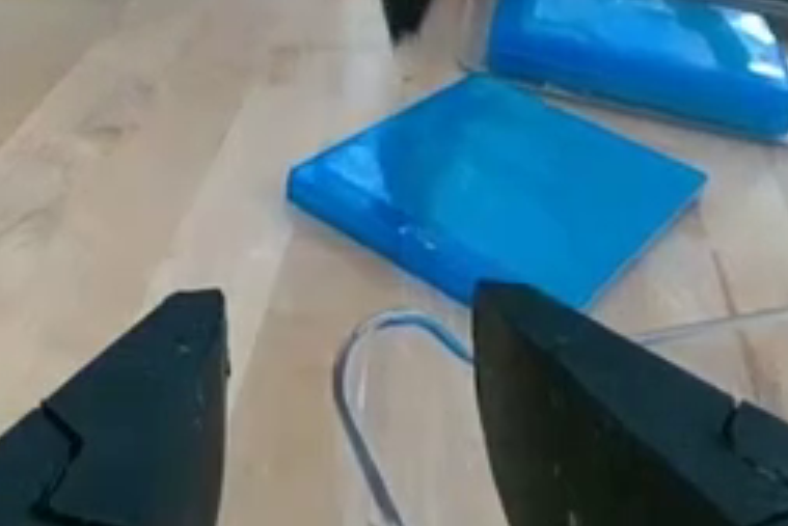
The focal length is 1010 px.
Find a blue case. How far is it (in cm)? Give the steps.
Location: (487, 188)
Edge pixels: (356, 134), (634, 260)
Span in pixels = √((634 - 356)² + (260 - 134)²) = 305 px
Physical span ≈ 14.1 cm
Depth = focal length × physical span / span in pixels = 1010 × 14.1 / 305 = 46.7 cm
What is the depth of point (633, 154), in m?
0.516
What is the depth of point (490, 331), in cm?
10.0
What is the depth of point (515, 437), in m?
0.093
